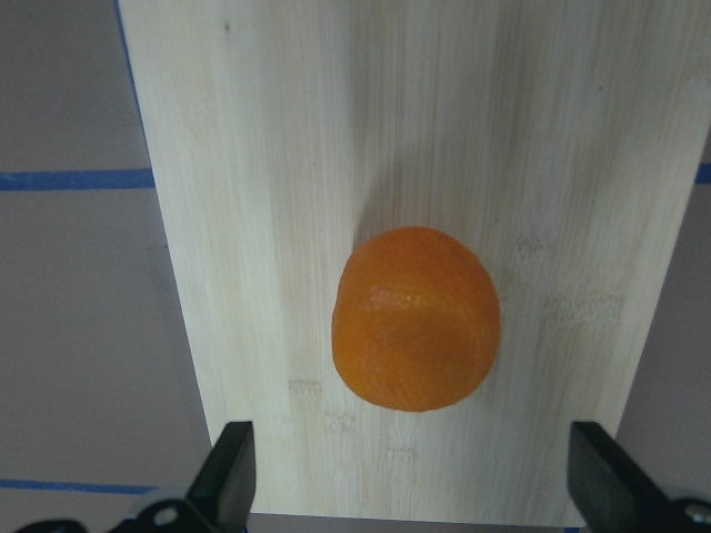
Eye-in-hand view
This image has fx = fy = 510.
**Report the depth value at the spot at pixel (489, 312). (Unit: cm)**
approx. 19.0cm

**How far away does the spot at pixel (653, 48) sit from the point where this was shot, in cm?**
approx. 17.5cm

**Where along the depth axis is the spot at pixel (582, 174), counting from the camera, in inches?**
approx. 7.8in

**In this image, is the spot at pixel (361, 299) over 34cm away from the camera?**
no

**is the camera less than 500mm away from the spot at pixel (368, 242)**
yes

